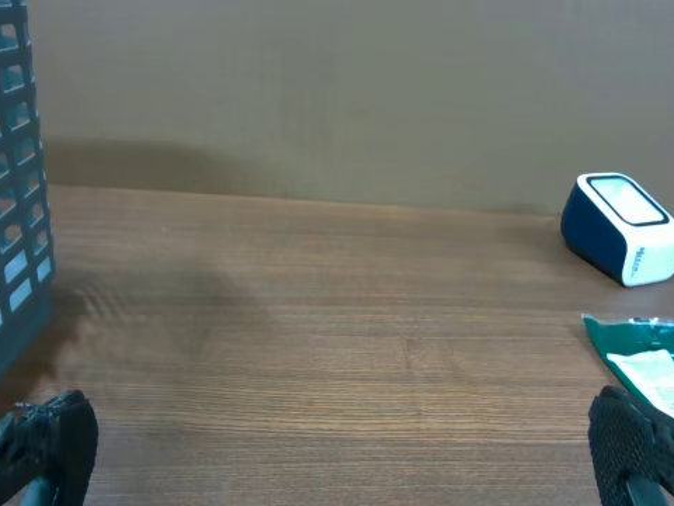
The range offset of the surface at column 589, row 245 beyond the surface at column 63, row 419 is 0.44m.
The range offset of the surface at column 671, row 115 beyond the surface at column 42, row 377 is 0.25m.
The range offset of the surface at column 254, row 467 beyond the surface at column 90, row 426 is 0.20m.
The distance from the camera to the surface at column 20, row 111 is 0.31m.
